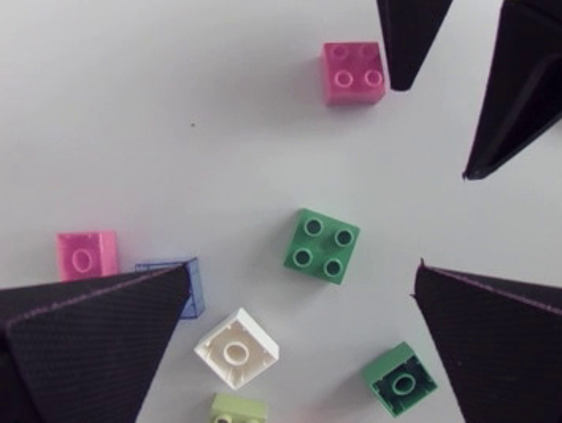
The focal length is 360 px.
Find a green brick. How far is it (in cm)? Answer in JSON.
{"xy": [323, 245], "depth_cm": 17.7}
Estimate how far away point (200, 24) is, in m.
0.203
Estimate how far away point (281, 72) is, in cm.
20.3
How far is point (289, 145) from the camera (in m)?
0.199
